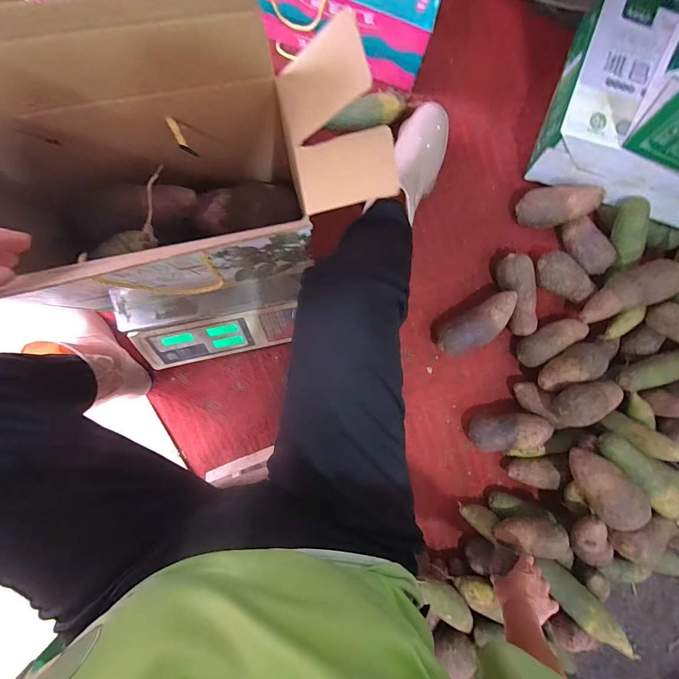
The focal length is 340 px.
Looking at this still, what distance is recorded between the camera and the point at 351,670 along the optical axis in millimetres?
186

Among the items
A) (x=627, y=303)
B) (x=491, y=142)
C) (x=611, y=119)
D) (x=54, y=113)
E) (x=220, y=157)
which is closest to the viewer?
(x=54, y=113)

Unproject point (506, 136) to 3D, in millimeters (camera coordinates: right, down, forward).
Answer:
(356, -426, 728)

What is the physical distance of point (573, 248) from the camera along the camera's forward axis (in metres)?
0.689

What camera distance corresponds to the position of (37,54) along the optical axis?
0.287 meters

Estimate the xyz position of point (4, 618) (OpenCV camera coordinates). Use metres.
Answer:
(-0.322, 0.271, 0.325)

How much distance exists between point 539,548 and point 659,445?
0.292 metres

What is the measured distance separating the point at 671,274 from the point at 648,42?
15.82 inches

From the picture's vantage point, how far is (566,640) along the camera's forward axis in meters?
0.570

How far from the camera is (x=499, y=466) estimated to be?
733 mm

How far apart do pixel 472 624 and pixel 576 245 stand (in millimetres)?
796

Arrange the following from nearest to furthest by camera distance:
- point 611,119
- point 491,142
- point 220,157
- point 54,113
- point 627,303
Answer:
point 54,113, point 220,157, point 611,119, point 627,303, point 491,142

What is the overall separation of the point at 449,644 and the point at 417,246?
0.794 metres

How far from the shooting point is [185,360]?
26.89 inches

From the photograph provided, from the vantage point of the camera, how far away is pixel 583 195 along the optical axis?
639mm

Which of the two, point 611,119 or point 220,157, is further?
point 611,119

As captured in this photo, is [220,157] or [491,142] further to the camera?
[491,142]

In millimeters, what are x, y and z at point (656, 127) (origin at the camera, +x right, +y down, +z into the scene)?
(488, -322, 517)

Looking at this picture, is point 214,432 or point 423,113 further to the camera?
point 214,432

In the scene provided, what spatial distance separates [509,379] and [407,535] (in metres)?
0.464

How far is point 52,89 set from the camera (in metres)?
0.319

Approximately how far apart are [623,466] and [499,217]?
0.541 m

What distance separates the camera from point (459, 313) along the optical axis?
698 mm
